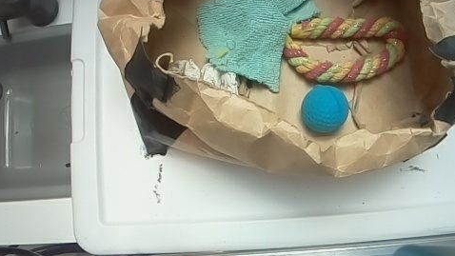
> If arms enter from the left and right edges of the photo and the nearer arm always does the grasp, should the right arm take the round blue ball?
yes
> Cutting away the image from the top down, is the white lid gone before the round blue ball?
no
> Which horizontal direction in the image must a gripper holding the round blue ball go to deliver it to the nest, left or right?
left
